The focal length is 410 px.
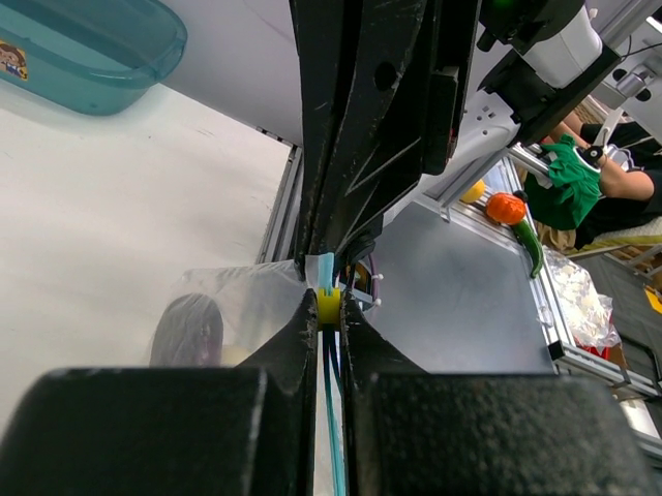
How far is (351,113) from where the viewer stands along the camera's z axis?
146 millimetres

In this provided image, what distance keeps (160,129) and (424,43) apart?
0.500 metres

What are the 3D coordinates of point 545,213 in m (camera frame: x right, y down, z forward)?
(0.704, -0.126, 1.339)

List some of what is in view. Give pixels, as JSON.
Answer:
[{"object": "teal zipper", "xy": [332, 413]}]

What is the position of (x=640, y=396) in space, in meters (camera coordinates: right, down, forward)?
(0.565, 0.268, 0.738)

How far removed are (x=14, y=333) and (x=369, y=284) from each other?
399 mm

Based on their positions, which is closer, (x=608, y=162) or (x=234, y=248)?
(x=234, y=248)

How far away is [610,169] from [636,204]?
23.2 centimetres

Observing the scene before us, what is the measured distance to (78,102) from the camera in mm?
499

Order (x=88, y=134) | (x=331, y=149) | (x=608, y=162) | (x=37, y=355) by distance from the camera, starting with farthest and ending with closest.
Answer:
1. (x=608, y=162)
2. (x=88, y=134)
3. (x=37, y=355)
4. (x=331, y=149)

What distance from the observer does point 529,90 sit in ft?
1.434

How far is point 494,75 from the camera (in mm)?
447

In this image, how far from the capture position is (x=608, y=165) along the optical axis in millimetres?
1243

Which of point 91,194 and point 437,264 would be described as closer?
point 91,194

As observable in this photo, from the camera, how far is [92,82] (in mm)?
470

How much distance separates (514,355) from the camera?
0.644 metres

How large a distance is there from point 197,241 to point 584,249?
161.3cm

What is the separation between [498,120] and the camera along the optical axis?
1.444 ft
